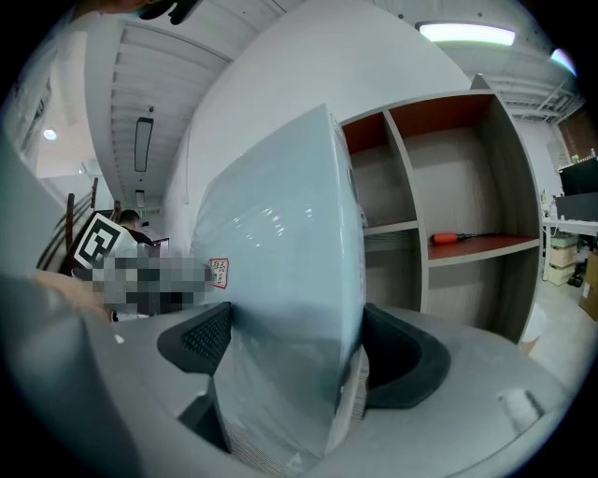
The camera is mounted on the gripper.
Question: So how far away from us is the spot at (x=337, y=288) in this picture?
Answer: 2.4 inches.

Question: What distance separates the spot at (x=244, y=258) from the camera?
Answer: 3.8 inches.

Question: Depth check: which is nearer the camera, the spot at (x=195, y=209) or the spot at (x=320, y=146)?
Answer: The spot at (x=320, y=146).

